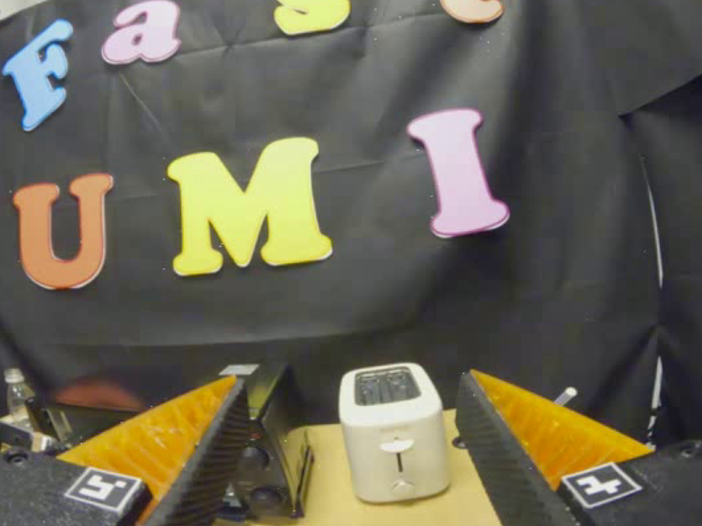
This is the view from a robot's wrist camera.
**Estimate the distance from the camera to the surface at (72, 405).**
44.1 centimeters

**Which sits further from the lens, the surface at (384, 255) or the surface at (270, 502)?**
The surface at (384, 255)

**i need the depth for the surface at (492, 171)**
86.6 centimeters

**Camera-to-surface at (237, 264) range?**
90.4 centimeters

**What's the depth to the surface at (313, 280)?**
89.7 centimeters

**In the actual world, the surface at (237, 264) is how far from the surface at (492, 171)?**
60.1 centimeters

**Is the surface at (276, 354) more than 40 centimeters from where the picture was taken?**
Yes

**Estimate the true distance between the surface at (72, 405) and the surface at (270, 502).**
28.6 centimeters

